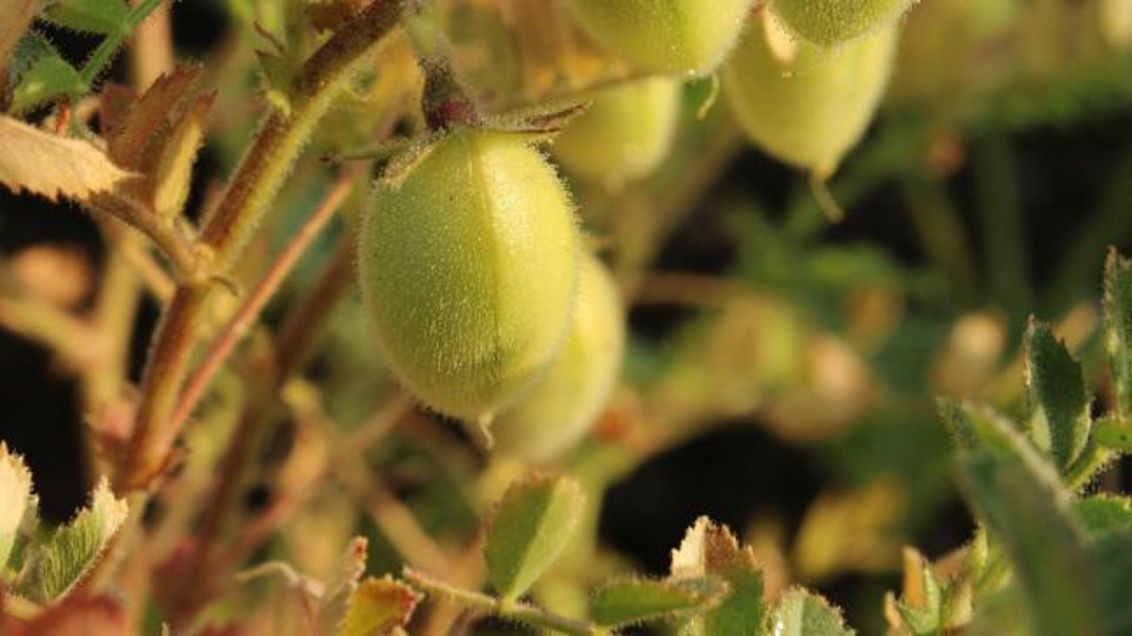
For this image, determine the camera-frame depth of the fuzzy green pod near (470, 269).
It's roughly 19.2 cm from the lens.

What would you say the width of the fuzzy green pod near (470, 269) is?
Something like 1.6 cm.

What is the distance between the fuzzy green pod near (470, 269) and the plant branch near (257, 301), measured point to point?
Approximately 2.7 cm.

